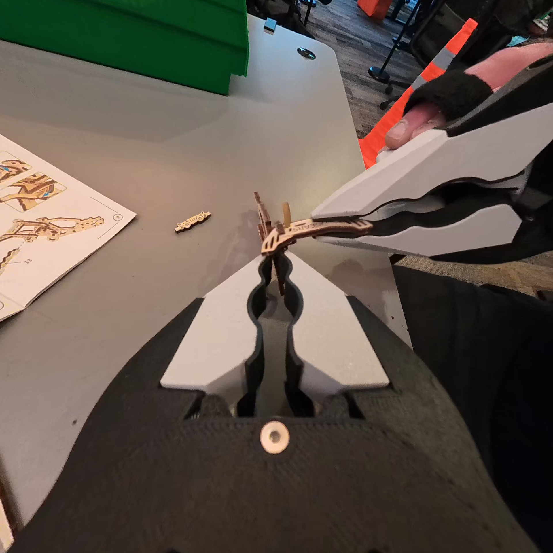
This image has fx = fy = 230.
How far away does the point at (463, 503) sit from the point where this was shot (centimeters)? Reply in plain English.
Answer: The point at (463, 503) has a depth from the camera of 4.1 cm.
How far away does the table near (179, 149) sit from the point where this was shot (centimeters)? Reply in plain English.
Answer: The table near (179, 149) has a depth from the camera of 22.3 cm.
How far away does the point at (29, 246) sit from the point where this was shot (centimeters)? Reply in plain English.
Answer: The point at (29, 246) has a depth from the camera of 14.7 cm.
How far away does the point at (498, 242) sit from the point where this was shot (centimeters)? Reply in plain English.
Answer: The point at (498, 242) has a depth from the camera of 12.4 cm.
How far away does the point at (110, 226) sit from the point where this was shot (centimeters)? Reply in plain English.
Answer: The point at (110, 226) has a depth from the camera of 16.9 cm.
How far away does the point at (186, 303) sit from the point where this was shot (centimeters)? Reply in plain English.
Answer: The point at (186, 303) has a depth from the camera of 16.1 cm.
